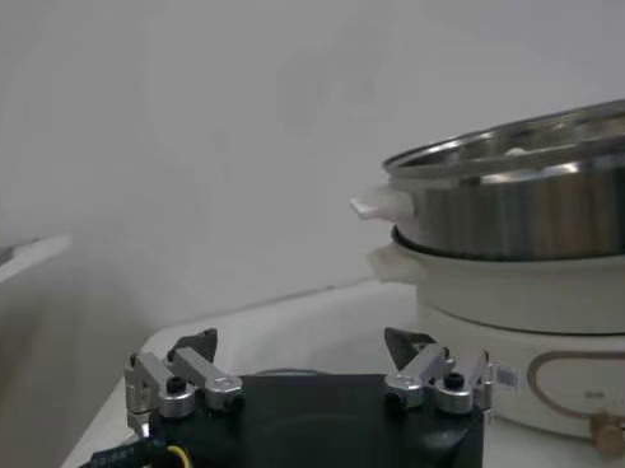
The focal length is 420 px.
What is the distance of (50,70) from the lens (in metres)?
0.622

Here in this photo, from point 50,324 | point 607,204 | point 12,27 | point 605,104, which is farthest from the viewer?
point 50,324

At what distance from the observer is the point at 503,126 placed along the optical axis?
0.489 meters

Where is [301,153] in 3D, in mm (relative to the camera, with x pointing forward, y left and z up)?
(684, 20, 131)

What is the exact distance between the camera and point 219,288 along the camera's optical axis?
721 mm

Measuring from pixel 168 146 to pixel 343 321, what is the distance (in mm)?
388

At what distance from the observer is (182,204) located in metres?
0.684

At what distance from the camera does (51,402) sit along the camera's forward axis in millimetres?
737

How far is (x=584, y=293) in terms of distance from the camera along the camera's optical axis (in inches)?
10.82

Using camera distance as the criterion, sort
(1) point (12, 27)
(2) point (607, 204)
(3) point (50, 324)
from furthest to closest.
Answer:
(3) point (50, 324) > (1) point (12, 27) > (2) point (607, 204)

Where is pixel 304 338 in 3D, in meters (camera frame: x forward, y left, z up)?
(0.571, 0.012, -0.143)

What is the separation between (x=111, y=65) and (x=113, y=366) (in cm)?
51.9

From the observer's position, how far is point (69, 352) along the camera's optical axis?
2.364 ft

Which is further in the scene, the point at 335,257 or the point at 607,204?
the point at 335,257

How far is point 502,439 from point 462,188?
0.193 m

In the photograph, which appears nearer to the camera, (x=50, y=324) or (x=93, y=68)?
(x=93, y=68)

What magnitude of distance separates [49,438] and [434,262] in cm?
81.6

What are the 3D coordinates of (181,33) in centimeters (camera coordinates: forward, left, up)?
(62.9, 20.2, 30.8)

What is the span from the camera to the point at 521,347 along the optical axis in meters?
0.304

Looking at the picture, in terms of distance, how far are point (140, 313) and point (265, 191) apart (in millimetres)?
311

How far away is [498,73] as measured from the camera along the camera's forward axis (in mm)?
683

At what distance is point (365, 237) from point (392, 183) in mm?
354
